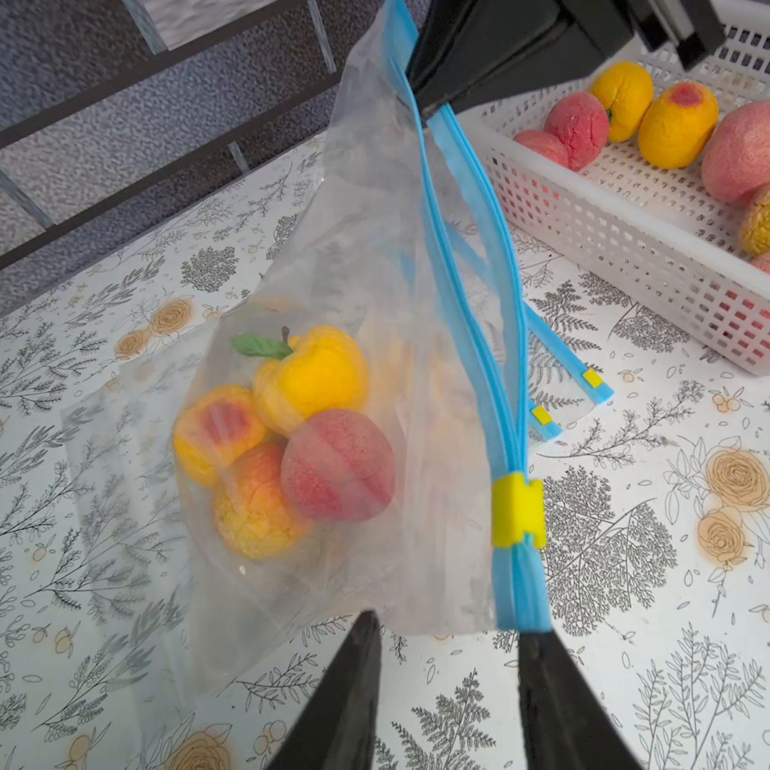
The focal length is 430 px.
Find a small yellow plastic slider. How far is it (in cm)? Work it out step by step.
Pixel: (517, 497)
Edge pixels: (492, 510), (544, 510)
Size in the image = 544 - 492 = 52 px
True size ≈ 1.2 cm
Depth = focal length × true size / size in the image = 430 × 1.2 / 52 = 9.9 cm
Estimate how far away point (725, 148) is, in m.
0.357
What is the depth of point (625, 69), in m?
0.409
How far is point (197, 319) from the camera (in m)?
0.408
